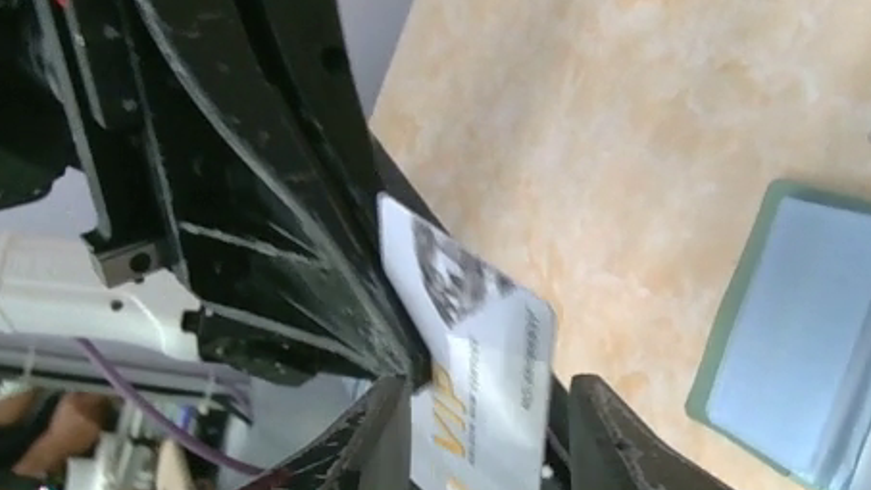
Moving straight along its axis, the tool tip reaches the level of the thin card @ (485, 321) after 2.1 cm.
